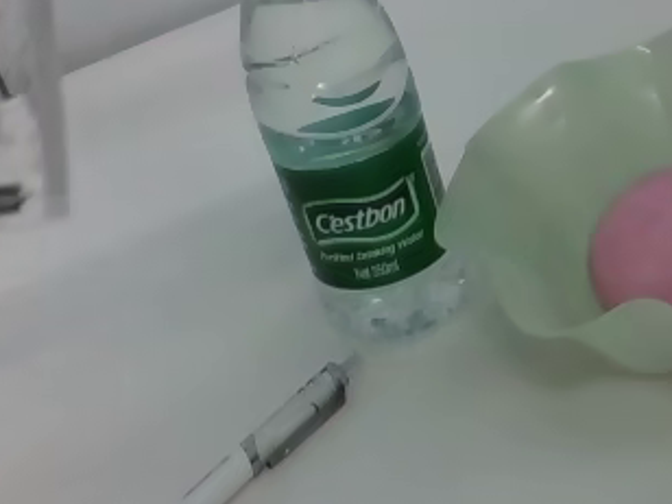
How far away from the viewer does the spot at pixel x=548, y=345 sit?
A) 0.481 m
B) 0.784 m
A

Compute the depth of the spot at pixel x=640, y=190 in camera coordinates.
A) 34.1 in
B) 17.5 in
B

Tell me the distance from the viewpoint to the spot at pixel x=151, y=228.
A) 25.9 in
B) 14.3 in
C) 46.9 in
A

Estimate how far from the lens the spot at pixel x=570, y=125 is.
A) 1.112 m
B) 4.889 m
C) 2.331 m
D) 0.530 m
D

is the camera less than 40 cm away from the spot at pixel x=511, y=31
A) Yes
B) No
B

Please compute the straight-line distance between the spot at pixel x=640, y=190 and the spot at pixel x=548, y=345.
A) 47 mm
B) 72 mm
B

